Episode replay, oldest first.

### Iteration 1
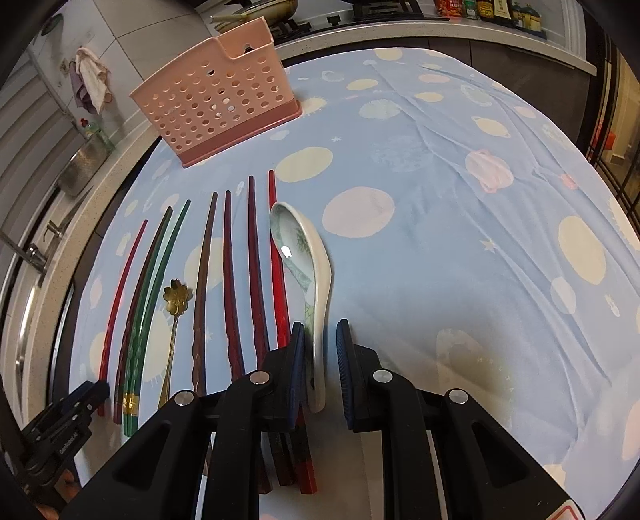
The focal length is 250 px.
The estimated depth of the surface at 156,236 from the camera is 22.6 cm.
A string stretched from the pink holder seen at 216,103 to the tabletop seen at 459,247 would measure 28.9 cm.

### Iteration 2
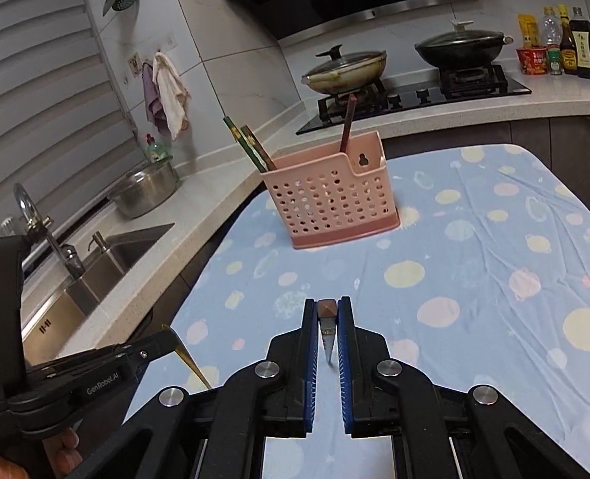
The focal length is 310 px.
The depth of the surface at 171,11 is 74.4 cm.
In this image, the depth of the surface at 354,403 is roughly 6.6 cm.
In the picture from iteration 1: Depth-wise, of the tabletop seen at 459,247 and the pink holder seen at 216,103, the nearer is the tabletop.
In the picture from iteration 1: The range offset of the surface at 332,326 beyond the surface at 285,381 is 5.2 cm.
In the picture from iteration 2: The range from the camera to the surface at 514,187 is 42.5 cm.
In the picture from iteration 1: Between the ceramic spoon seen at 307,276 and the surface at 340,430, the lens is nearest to the surface at 340,430.
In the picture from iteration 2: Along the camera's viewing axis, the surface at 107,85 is 97.7 cm out.
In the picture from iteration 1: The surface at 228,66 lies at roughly 18.8 cm from the camera.
